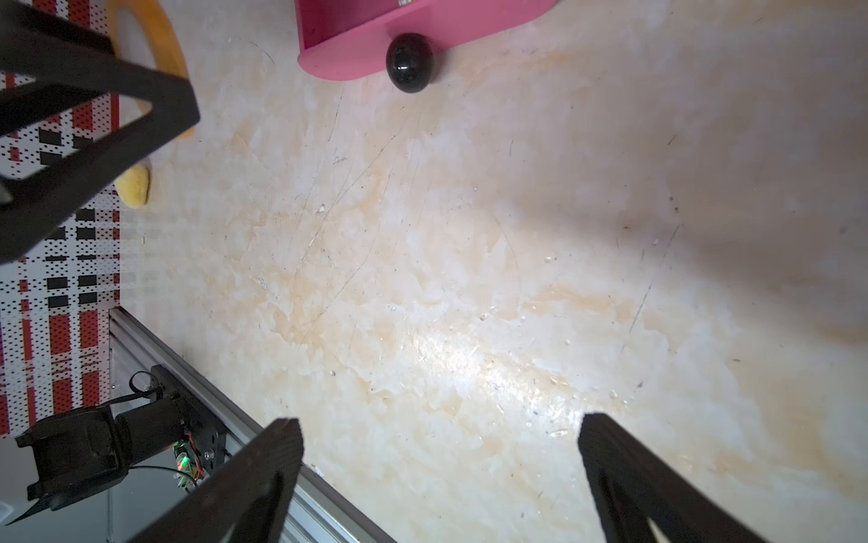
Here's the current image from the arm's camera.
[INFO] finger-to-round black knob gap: 195 mm
